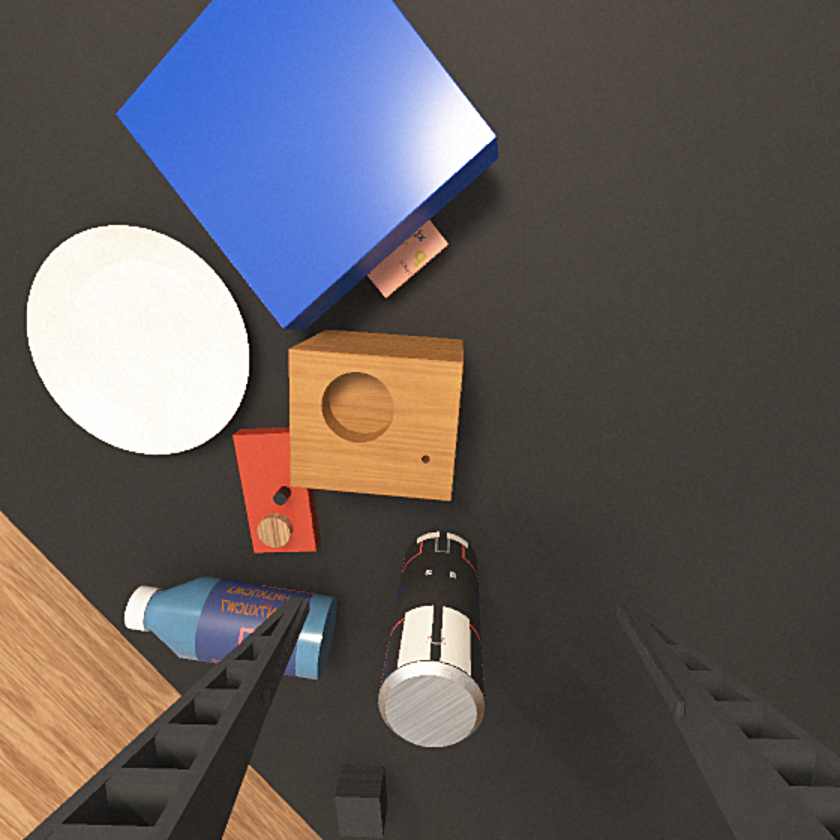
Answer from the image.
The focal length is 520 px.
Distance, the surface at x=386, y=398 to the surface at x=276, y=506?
0.135 m
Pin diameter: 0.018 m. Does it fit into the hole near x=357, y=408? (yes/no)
Yes
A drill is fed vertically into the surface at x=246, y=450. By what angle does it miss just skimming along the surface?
90 degrees
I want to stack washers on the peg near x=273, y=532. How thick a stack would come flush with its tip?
0.007 m
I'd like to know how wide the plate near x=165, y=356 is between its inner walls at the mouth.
0.145 m
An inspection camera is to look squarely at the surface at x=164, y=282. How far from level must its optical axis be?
90 degrees
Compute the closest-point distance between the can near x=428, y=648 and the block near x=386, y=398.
0.060 m
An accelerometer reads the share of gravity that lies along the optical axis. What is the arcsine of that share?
72 degrees
